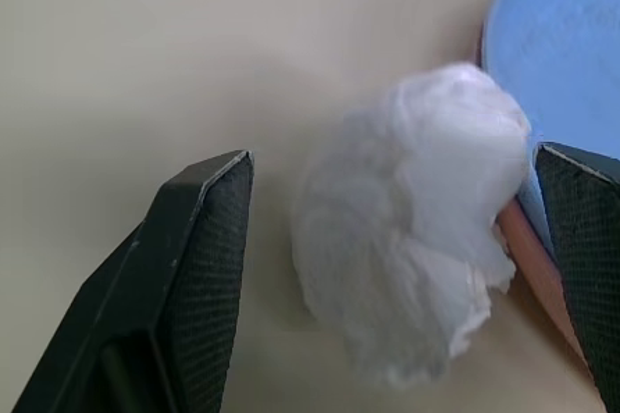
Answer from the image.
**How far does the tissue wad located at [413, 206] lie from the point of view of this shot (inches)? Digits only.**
3.7

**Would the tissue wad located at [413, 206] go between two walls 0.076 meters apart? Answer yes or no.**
yes

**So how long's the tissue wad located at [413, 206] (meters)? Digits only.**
0.057

